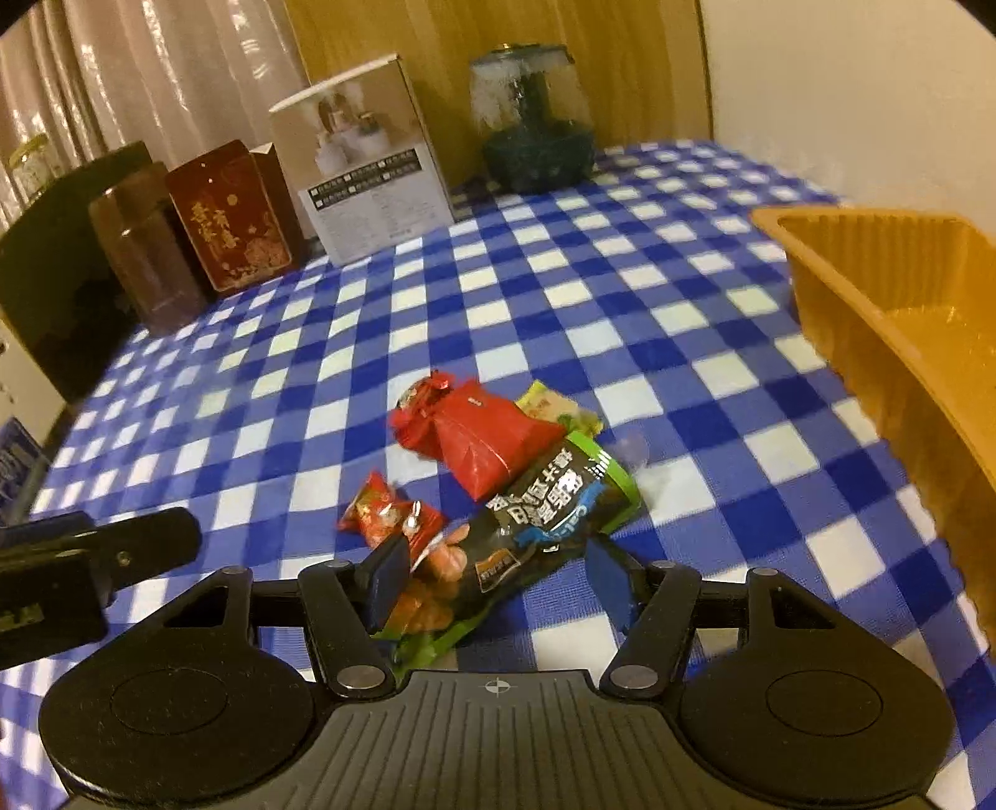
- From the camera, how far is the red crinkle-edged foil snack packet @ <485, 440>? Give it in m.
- Its depth is about 0.189 meters.
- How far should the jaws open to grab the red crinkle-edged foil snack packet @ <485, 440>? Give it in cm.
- 3.9 centimeters wide.
